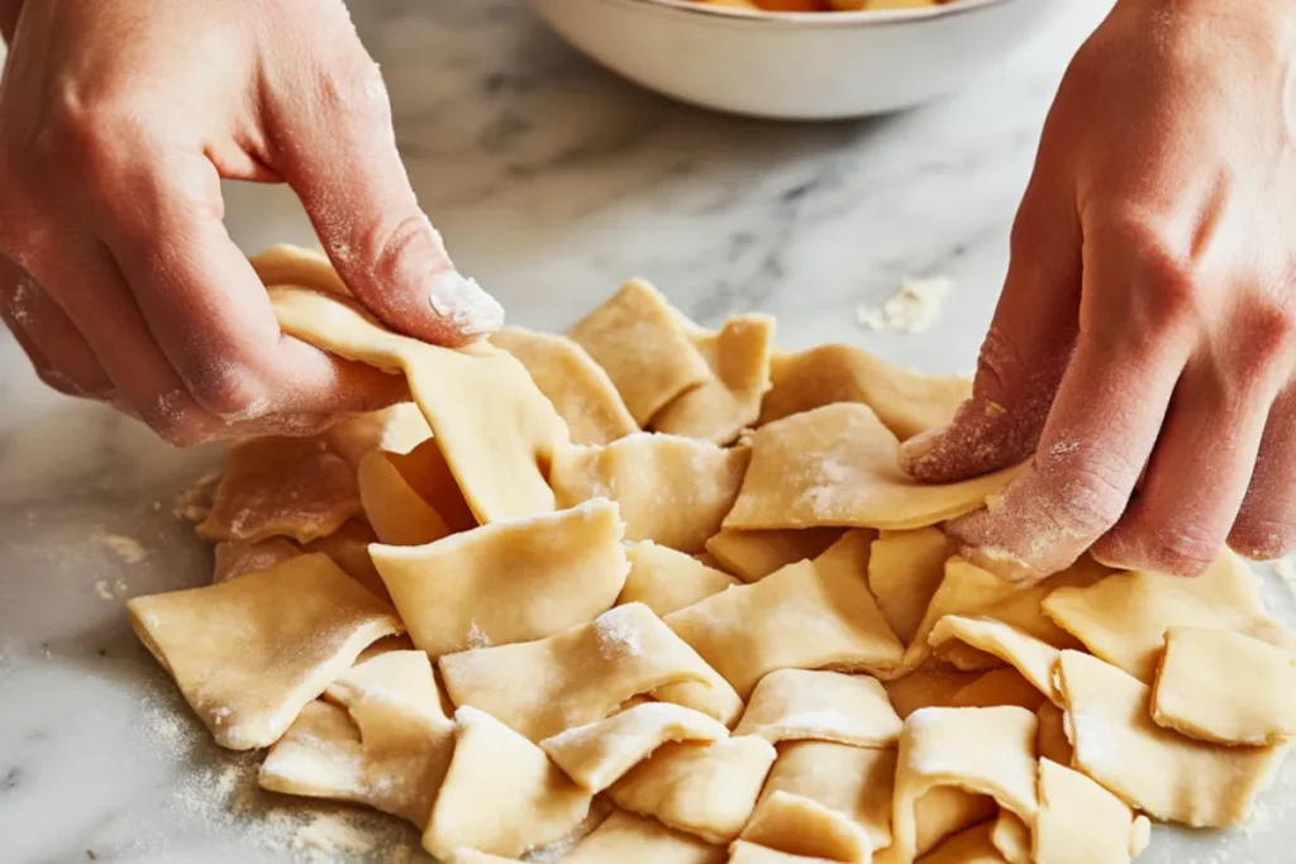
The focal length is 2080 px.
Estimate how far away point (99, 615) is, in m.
0.463
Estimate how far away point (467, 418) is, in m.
0.451
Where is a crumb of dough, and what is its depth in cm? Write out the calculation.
Position in the image: (908, 306)
Edge pixels: (859, 325), (953, 286)
Size in pixels = √((953 - 859)² + (325 - 286)²) = 102 px
Actual size ≈ 2.6 cm
Depth = focal length · actual size / size in pixels = 2080 · 2.6 / 102 = 53.0 cm
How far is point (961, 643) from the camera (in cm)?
44.0
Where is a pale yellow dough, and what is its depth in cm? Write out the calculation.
Position in the image: (586, 673)
Edge pixels: (446, 682), (710, 668)
Size in pixels = √((710 - 446)² + (682 - 668)²) = 264 px
Actual size ≈ 5.5 cm
Depth = focal length · actual size / size in pixels = 2080 · 5.5 / 264 = 43.3 cm
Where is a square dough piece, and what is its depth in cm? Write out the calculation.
Position in the image: (844, 478)
Edge pixels: (748, 471), (1003, 488)
Size in pixels = √((1003 - 748)² + (488 - 471)²) = 256 px
Actual size ≈ 5.6 cm
Depth = focal length · actual size / size in pixels = 2080 · 5.6 / 256 = 45.5 cm
